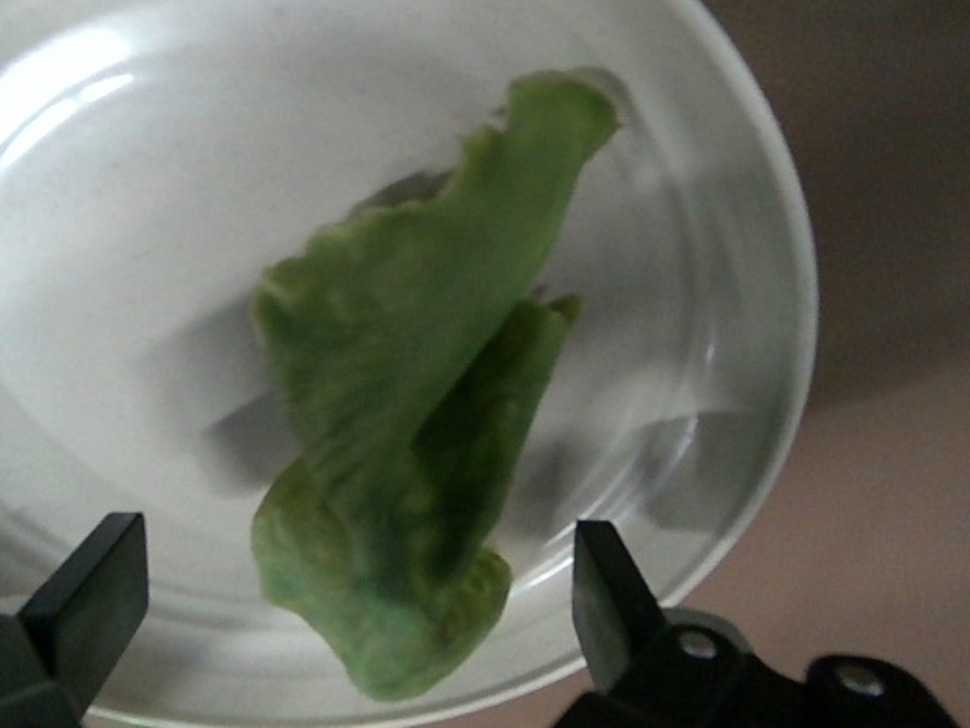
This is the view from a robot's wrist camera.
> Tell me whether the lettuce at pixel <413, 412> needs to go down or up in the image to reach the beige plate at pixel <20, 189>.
up
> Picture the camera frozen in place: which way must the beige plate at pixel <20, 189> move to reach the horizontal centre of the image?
right
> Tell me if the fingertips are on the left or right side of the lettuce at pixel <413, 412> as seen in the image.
left
